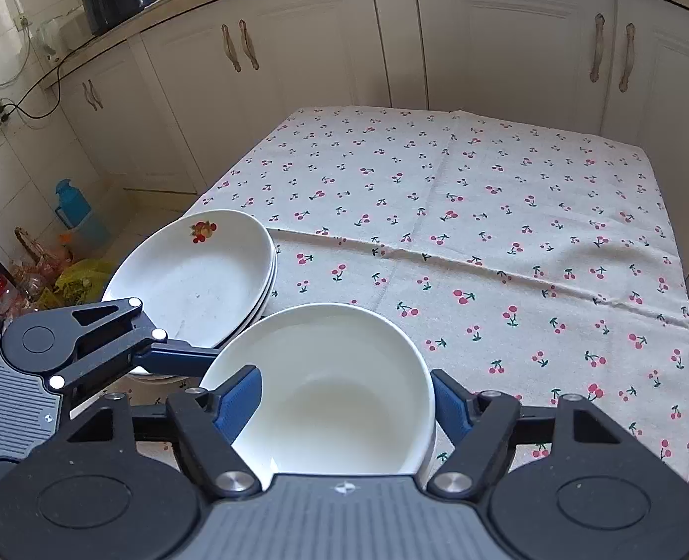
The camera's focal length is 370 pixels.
[INFO] which farther the point at x=228, y=372 vs the point at x=173, y=139: The point at x=173, y=139
[INFO] the point at x=622, y=391 vs the point at x=36, y=197 farther: The point at x=36, y=197
[INFO] distance from camera to the point at x=584, y=279: 26.2cm
[INFO] the point at x=379, y=200 or the point at x=160, y=140 in front: The point at x=379, y=200
[INFO] line length the point at x=379, y=200 to the point at x=173, y=139: 106.9cm
